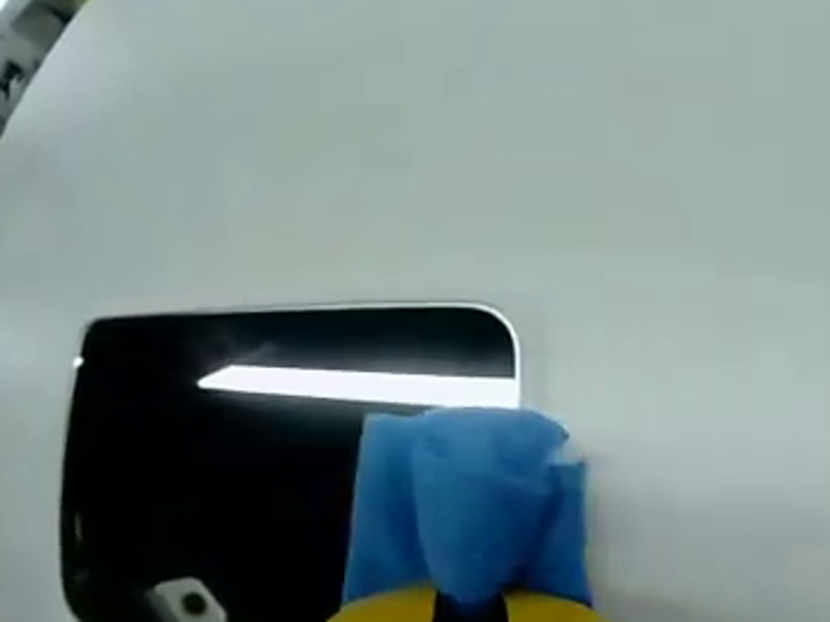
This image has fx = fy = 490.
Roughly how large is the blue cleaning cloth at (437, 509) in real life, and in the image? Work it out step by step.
Real span ≈ 5.5 cm
Endpoints: (354, 509), (581, 509)
Span in pixels = 581 - 354 = 227 px
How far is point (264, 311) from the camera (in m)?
0.17
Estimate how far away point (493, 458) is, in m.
0.10
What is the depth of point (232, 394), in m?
0.17
